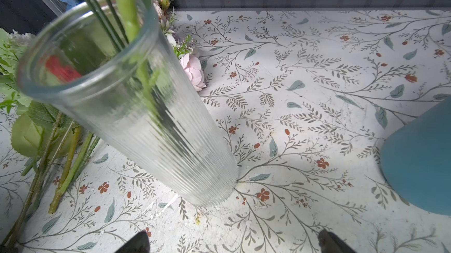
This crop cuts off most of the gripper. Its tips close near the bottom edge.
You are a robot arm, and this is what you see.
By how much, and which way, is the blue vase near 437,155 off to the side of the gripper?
17.3 centimeters to the right
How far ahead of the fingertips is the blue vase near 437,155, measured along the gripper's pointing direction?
6.9 centimeters
